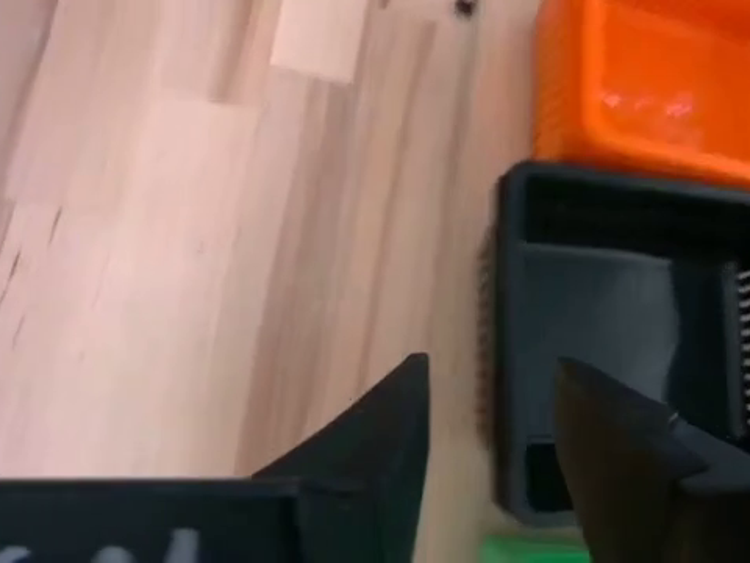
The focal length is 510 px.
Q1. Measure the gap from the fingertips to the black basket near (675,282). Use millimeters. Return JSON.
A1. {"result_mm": 179}

